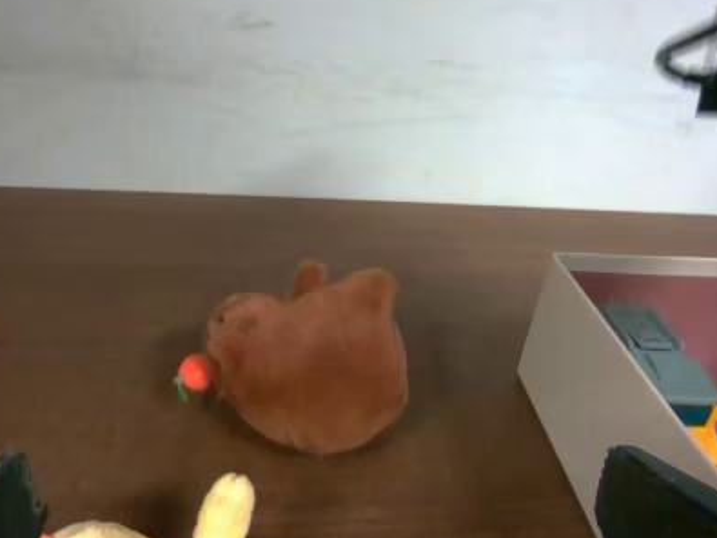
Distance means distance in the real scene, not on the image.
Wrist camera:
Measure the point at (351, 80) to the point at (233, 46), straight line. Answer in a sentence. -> The straight-line distance between the point at (351, 80) and the point at (233, 46) is 116mm.
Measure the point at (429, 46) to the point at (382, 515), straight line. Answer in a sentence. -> The straight-line distance between the point at (429, 46) and the point at (382, 515) is 434mm.
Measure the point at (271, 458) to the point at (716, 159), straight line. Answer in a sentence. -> The straight-line distance between the point at (271, 458) and the point at (716, 159) is 589mm.
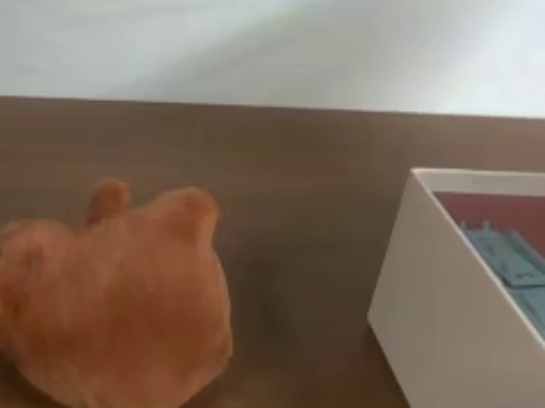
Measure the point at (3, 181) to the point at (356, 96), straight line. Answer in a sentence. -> The straight-line distance between the point at (3, 181) and the point at (356, 96) is 323mm.
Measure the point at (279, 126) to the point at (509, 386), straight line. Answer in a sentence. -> The straight-line distance between the point at (279, 126) and the point at (509, 386) is 357mm.
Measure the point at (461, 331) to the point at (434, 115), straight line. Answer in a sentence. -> The straight-line distance between the point at (461, 331) and the point at (434, 115) is 378mm.
